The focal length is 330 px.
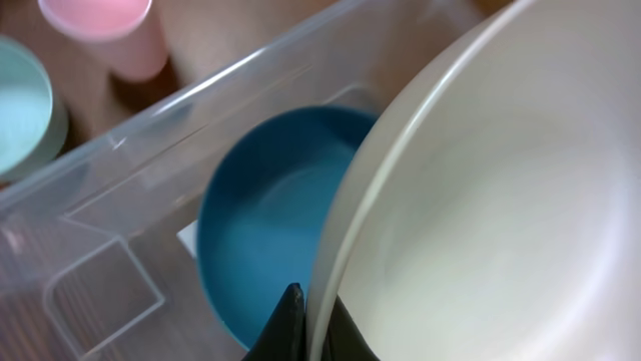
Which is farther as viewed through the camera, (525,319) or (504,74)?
(525,319)

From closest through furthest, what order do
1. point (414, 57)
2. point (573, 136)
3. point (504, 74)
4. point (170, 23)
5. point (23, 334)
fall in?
point (504, 74) < point (573, 136) < point (23, 334) < point (170, 23) < point (414, 57)

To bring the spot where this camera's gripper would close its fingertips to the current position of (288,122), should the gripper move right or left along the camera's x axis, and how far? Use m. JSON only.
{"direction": "left", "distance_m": 0.022}

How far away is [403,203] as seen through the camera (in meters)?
0.12

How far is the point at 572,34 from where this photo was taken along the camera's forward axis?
10.5cm

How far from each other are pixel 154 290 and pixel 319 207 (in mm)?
159

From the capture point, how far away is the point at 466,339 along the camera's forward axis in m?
0.14

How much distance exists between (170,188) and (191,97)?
14.1 centimetres

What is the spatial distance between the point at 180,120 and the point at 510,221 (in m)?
0.18

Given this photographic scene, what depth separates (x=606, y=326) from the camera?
0.15m

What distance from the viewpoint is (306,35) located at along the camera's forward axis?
204mm

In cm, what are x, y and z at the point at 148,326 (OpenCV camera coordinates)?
(-14.2, 12.3, 27.1)

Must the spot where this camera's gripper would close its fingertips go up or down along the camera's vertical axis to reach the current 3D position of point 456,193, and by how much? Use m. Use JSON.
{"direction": "up", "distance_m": 0.030}

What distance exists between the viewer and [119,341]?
0.27 metres

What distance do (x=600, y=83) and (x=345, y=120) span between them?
16.9 cm

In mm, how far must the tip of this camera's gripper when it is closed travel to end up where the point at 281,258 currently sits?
190

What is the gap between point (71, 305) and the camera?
264 mm

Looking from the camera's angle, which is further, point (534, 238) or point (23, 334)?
point (23, 334)

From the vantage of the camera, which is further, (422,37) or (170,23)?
(422,37)

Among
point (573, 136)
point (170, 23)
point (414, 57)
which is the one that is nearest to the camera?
point (573, 136)

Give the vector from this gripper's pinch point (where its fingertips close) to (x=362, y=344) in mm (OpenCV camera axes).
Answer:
(8, -4, -35)

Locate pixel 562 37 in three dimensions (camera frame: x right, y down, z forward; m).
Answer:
(0.079, -0.046, 0.104)

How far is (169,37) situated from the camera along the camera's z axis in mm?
322

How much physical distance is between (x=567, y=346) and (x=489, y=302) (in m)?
0.05

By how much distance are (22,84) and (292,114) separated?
0.25m

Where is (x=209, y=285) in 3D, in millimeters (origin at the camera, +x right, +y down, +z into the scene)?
(-77, 75, 231)

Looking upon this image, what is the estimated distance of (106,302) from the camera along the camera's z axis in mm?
269
